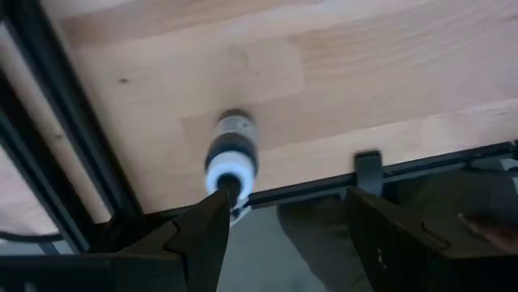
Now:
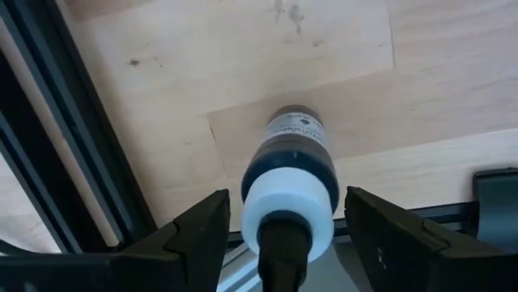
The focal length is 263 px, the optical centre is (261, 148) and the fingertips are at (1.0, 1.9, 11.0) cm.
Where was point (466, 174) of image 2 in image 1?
[350, 155]
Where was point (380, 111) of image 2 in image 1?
[296, 116]
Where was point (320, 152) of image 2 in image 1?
[255, 147]
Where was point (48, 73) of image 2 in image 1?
[55, 87]
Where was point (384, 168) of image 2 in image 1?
[299, 154]
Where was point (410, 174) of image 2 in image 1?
[316, 157]
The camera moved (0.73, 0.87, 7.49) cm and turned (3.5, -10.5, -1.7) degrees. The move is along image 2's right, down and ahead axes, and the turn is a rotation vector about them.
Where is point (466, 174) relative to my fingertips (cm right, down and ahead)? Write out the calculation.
Match in image 1: (350, 155)
Lens distortion: small
Corrected for the turn = (350, 155) rotated by (-3.5, 10.5, 1.7) degrees = (408, 176)
Disparity in x = 408 - 466 = -58 px
Pixels from centre = 408 - 261 = 147 px
Depth = (focal length * move right - pixels from centre * move ahead) / disparity = (263 * 0.73 - 147 * 7.49) / (-58) = (191.99 - 1101.03) / (-58) = -909.04 / (-58) = 15.7 cm
Right of the camera: about 12.4 cm
Down from the camera: about 1.6 cm
From the fingertips = (right, down, depth) - fingertips = (12.4, 1.6, 15.7) - (1.0, 1.9, 11.0) = (11.4, -0.3, 4.7) cm
Between the fingers? no
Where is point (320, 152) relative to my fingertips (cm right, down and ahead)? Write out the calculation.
Match in image 1: (255, 147)
Lens distortion: small, but the point shifts too little to triangulate reliably
Depth: about 10.5 cm
Right of the camera = (x - centre x) * depth / focal length = (320 - 261) * 10.5 / 263 = 2.4 cm
Down from the camera = (y - centre y) * depth / focal length = (152 - 148) * 10.5 / 263 = 0.2 cm
From the fingertips = (right, down, depth) - fingertips = (2.4, 0.2, 10.5) - (1.0, 1.9, 11.0) = (1.4, -1.7, -0.5) cm
Between the fingers? maybe
